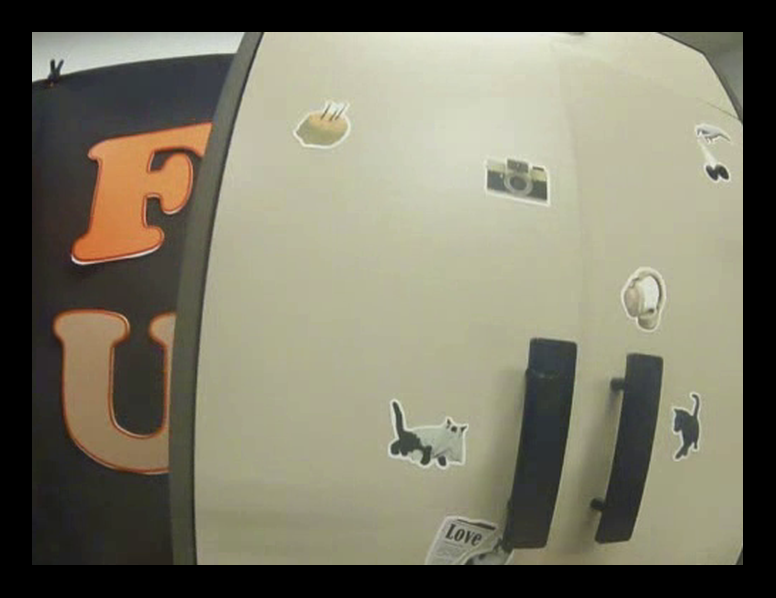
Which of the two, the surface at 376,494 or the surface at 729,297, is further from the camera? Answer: Depth comparison of the surface at 376,494 and the surface at 729,297: the farther is the surface at 729,297.
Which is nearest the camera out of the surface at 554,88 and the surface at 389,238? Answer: When the surface at 554,88 and the surface at 389,238 are compared by distance to the camera, the closer is the surface at 389,238.
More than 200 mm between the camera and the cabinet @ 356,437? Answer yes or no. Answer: yes
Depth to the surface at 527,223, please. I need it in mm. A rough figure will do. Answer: From where the picture was taken, the surface at 527,223 is about 301 mm away.
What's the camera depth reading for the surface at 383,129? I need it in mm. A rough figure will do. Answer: The distance from the camera to the surface at 383,129 is 306 mm.
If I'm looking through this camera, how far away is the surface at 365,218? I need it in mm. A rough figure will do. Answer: From the look of it, the surface at 365,218 is 291 mm from the camera.
